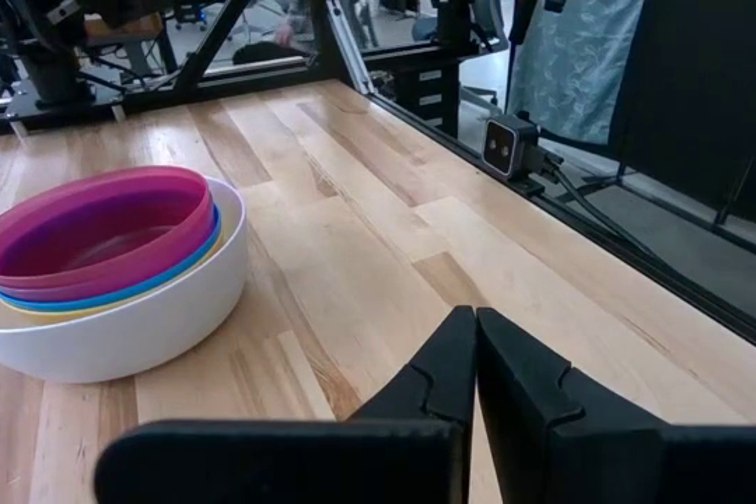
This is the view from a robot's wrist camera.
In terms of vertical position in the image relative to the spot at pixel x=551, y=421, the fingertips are further up.
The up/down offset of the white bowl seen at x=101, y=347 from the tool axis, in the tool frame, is 66 millimeters down.
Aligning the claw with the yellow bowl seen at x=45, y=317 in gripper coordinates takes 203 millimeters to the left and 49 millimeters down.
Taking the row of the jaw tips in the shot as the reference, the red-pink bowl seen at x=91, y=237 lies above it.
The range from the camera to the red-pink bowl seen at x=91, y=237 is 306 millimeters.
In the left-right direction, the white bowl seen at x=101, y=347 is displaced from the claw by 179 millimeters to the left.
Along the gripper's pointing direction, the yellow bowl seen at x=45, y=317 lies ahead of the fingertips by 102 millimeters.
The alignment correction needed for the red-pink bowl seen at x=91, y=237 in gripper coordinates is 244 millimeters to the left and 37 millimeters down.
